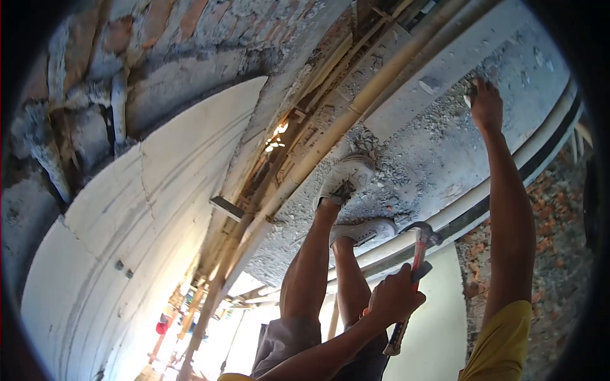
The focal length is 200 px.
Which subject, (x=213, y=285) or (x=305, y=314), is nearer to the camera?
(x=305, y=314)

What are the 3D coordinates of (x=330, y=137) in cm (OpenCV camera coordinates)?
(9.6, -21.5, 59.0)

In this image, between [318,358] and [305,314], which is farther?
[305,314]

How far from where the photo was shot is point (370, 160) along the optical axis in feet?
1.54

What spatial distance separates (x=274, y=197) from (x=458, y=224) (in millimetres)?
832

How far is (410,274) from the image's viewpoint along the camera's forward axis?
11.63 inches

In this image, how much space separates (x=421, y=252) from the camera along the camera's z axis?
0.33 meters

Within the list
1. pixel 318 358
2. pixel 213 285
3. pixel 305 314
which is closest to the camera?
pixel 318 358

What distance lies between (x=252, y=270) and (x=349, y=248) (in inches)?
36.65

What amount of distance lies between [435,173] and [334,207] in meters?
0.32

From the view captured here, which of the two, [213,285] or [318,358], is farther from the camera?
[213,285]

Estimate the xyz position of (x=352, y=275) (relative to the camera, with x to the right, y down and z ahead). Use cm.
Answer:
(15.6, 21.0, 54.6)

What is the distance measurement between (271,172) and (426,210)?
1.25 metres

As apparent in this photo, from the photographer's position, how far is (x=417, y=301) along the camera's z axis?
0.893 feet

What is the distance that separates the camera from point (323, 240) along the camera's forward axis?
1.634ft

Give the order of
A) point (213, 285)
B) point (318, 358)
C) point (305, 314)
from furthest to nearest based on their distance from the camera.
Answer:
point (213, 285)
point (305, 314)
point (318, 358)

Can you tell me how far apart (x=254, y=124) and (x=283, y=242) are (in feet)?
2.62

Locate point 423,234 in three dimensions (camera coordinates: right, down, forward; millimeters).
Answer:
(255, 61, 345)

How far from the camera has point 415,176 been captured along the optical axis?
489 mm

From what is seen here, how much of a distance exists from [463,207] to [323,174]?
1.738 feet

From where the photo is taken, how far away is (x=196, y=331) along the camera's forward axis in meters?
0.70

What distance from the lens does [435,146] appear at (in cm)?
41.0

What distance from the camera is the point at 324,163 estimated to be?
0.57m
